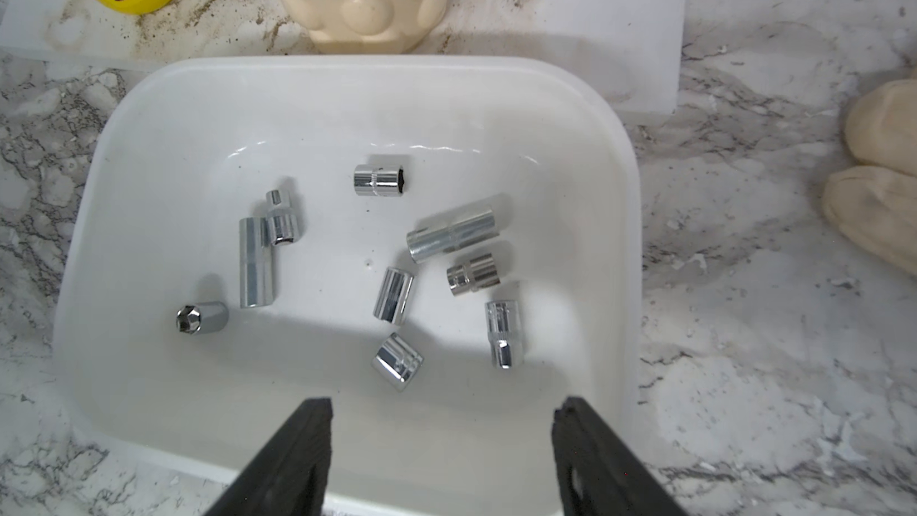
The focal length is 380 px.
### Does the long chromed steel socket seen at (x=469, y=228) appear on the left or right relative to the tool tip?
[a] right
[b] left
[a] right

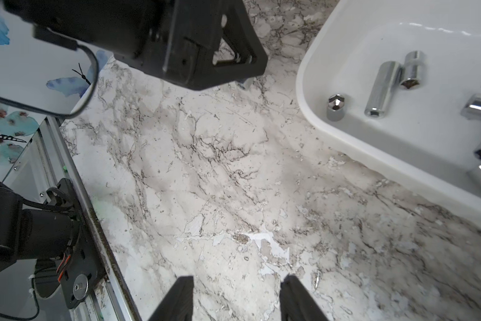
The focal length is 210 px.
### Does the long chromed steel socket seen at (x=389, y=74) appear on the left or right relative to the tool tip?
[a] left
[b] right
[b] right

